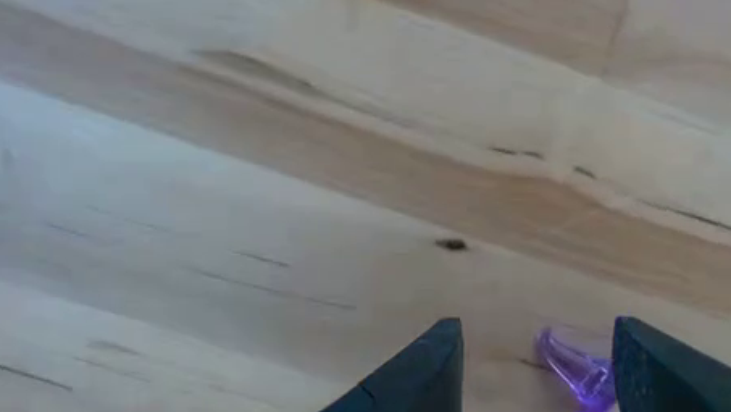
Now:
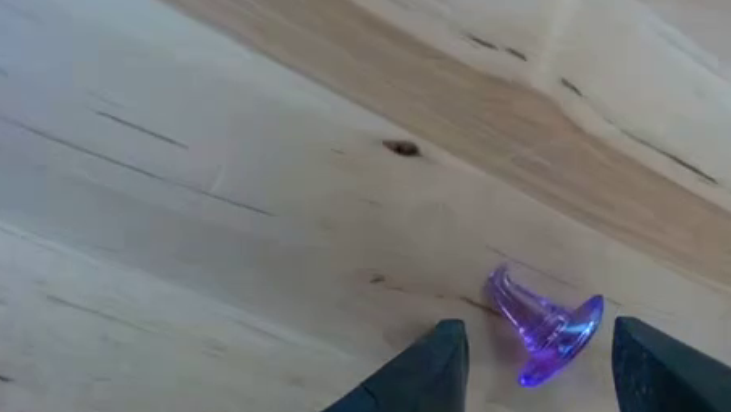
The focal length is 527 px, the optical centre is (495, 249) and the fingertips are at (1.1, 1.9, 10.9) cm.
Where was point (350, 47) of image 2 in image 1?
[400, 175]
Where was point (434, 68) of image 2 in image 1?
[467, 178]
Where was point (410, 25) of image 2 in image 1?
[444, 149]
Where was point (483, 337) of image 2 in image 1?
[538, 391]
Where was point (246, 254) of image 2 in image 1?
[336, 339]
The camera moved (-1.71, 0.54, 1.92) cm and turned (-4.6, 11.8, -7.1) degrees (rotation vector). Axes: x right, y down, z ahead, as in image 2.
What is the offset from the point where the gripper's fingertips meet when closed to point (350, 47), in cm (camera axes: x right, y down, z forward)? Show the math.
Same point in image 1: (400, 175)
Lens distortion: small
With the camera's turn undone = (400, 175) rotated by (4.6, -11.8, 7.1) degrees = (293, 106)
Disparity in y = 106 - 47 = 59 px
Pixels from centre = 106 - 249 = -143 px
Depth = (focal length * move down - pixels from centre * move ahead) / disparity = (527 * 0.54 - (-143) * 1.92) / 59 = (284.58 - (-274.56)) / 59 = 559.14 / 59 = 9.5 cm
Right of the camera = (x - centre x) * depth / focal length = (350 - 495) * 9.5 / 527 = -2.6 cm
Down from the camera = (y - centre y) * depth / focal length = (47 - 249) * 9.5 / 527 = -3.6 cm
From the fingertips = (right, down, depth) - fingertips = (-2.6, -3.6, 9.5) - (1.1, 1.9, 10.9) = (-3.7, -5.5, -1.4) cm
Is that point where the fingertips would close? no
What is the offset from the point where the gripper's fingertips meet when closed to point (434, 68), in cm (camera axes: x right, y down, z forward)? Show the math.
Same point in image 1: (467, 178)
Lens distortion: small
With the camera's turn undone = (467, 178) rotated by (4.6, -11.8, 7.1) degrees = (367, 121)
Disparity in x = 367 - 434 = -67 px
Pixels from centre = 367 - 495 = -128 px
Depth = (focal length * move right - pixels from centre * move ahead) / disparity = (527 * (-1.71) - (-128) * 1.92) / (-67) = (-901.17 - (-245.76)) / (-67) = -655.41 / (-67) = 9.8 cm
Right of the camera = (x - centre x) * depth / focal length = (434 - 495) * 9.8 / 527 = -1.1 cm
Down from the camera = (y - centre y) * depth / focal length = (68 - 249) * 9.8 / 527 = -3.4 cm
From the fingertips = (right, down, depth) - fingertips = (-1.1, -3.4, 9.8) - (1.1, 1.9, 10.9) = (-2.2, -5.3, -1.1) cm
Is that point where the fingertips would close? no
